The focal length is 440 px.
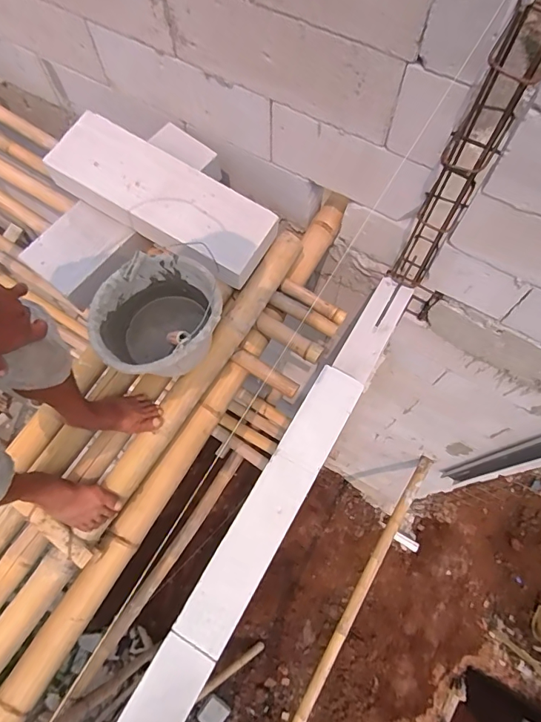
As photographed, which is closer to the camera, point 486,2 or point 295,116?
point 486,2

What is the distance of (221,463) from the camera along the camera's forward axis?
2.71m

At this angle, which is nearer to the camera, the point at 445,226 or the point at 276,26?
the point at 276,26

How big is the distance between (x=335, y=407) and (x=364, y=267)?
67.9 centimetres

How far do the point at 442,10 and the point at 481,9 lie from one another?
0.07 metres

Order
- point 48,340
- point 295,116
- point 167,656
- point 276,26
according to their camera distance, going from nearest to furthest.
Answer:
point 48,340 → point 167,656 → point 276,26 → point 295,116

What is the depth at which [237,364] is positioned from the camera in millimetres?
1201

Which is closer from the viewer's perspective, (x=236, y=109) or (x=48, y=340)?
(x=48, y=340)

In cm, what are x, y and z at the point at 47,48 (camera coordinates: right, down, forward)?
(-71.7, -100.5, 142.0)

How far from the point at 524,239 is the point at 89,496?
1150mm

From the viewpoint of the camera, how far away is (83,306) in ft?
3.98

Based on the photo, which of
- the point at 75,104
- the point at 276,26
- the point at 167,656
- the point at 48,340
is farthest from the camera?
the point at 75,104

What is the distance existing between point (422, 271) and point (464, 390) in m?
0.61

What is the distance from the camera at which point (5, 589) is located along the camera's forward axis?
0.93m

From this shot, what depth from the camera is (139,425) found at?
1030mm

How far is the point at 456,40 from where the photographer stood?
0.78m

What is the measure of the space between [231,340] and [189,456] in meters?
0.33

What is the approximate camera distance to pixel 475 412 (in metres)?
1.80

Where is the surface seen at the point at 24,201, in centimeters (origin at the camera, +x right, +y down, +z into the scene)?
(-77.6, -50.2, 138.6)

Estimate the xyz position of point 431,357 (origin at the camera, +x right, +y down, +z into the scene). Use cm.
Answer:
(61.2, -1.3, 165.4)

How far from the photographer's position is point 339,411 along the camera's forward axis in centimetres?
92.2

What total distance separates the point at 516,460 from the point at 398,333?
2.734 ft

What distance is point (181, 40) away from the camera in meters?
1.12
